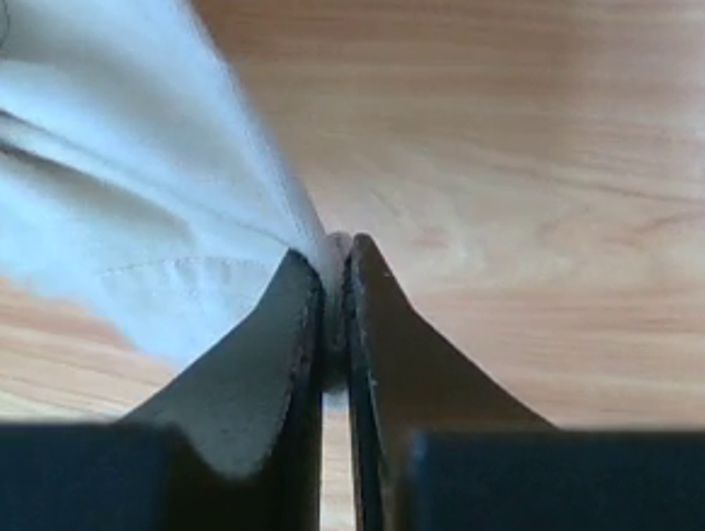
Which is the more distant of the spot at pixel (301, 88) and the spot at pixel (98, 398)? The spot at pixel (98, 398).
Between the spot at pixel (262, 437) and the spot at pixel (459, 299), how much farther out is the latter? (in centimetres) Roughly is fine. Spell it out. Twenty centimetres.
Tell me the distance between the camera and the spot at pixel (524, 335). (in centimetres) Roughly is fine. Spell it out. Twenty-eight centimetres.
From this vantage point, how far off is the spot at pixel (626, 190)? (in centimetres) Roughly is fine. Spell it out. Twenty-five centimetres.
How far does the camera sit from the spot at pixel (517, 54)? (in centimetres) Roughly is fine. Spell it out. Twenty-five centimetres.
